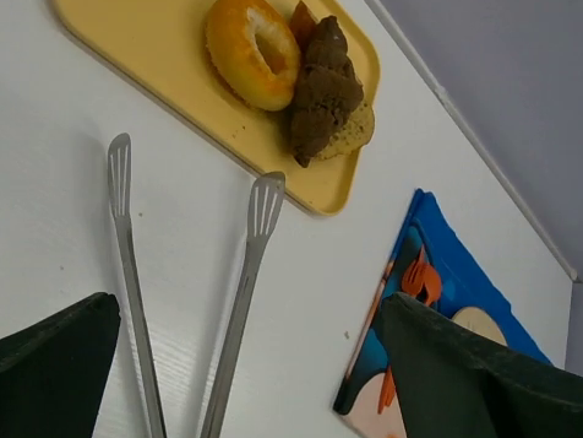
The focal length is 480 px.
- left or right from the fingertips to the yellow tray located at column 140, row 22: Left.
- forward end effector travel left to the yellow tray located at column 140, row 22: 11 inches.
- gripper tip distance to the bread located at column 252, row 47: 11 inches.
